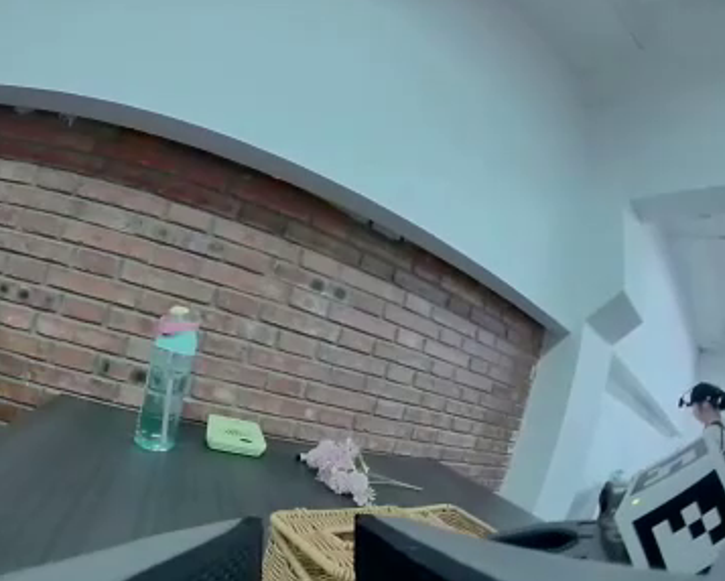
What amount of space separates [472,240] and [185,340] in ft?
2.787

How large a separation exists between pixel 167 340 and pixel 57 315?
37.9cm

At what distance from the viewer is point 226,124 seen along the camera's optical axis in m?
0.643

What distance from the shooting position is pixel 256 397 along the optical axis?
733mm

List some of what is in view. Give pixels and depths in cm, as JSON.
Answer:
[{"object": "box", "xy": [332, 563], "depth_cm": 17.6}]

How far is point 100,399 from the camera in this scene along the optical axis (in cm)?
54.1

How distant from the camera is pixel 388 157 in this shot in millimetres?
846

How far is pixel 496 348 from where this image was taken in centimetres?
119.6

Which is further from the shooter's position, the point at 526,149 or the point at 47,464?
the point at 526,149

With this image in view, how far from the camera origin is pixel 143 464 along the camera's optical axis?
36.4 cm

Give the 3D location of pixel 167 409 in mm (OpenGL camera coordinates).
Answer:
(-355, -205, -458)

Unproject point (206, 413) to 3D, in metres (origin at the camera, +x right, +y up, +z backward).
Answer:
(-0.394, -0.300, -0.663)

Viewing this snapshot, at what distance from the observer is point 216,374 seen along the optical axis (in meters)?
0.690

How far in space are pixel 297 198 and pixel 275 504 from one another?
75.3 cm

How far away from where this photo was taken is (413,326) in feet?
3.276

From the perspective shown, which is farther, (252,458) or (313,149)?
(313,149)

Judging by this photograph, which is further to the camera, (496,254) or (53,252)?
(496,254)

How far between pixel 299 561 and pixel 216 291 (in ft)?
2.186
